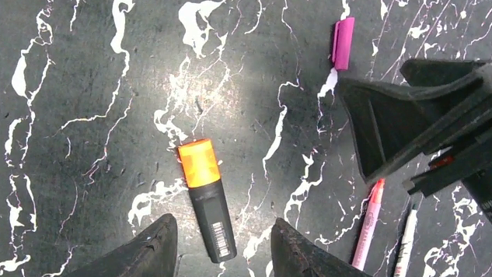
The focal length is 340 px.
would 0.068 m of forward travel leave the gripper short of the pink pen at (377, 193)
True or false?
true
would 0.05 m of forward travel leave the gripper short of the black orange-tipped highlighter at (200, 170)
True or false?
true
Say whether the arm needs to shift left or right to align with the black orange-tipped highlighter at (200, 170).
left
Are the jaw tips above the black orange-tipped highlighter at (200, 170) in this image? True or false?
false
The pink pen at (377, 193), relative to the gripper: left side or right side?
right
